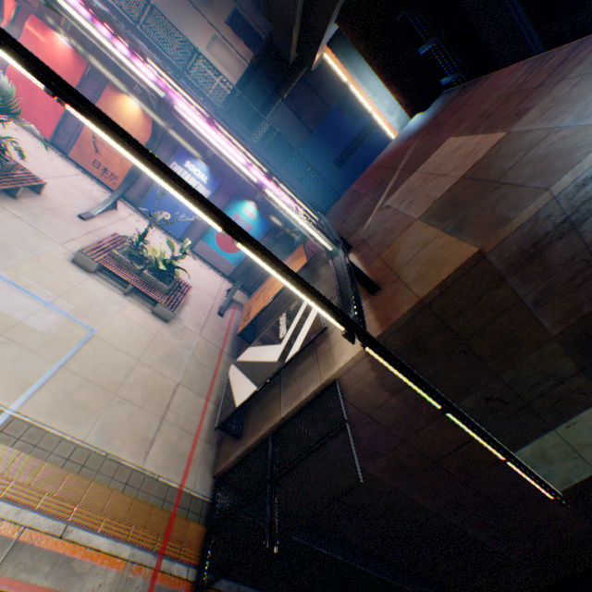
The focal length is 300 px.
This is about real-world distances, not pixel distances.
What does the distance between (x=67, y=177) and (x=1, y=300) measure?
924 centimetres

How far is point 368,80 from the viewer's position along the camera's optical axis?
18.5 meters

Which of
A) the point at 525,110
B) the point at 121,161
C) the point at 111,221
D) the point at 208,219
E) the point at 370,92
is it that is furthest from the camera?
the point at 370,92

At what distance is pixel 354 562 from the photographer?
9938 mm

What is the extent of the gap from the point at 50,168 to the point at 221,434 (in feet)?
47.1

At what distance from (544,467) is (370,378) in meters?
6.92

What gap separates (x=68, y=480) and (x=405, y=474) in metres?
8.66

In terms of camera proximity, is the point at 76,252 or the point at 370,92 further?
the point at 370,92

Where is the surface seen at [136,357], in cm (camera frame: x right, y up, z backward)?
(-518, -200, -962)

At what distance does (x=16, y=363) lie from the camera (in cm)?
706

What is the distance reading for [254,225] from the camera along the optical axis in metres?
17.2

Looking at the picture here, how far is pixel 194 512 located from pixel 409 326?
7080mm

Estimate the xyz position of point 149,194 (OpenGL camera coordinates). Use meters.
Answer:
(-8.02, 5.54, -16.19)

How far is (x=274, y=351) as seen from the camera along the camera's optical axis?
8.42 meters

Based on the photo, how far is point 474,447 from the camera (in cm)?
853

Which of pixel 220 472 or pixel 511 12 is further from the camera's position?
pixel 511 12

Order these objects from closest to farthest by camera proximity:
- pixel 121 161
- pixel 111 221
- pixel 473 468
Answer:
pixel 473 468, pixel 111 221, pixel 121 161

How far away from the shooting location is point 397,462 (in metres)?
8.66

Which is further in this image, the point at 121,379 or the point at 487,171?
the point at 121,379

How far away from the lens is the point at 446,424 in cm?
805

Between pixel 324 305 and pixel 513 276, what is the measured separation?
15.3ft

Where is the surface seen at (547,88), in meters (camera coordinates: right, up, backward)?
(6.43, 5.32, -7.58)

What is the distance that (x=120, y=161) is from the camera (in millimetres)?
15430
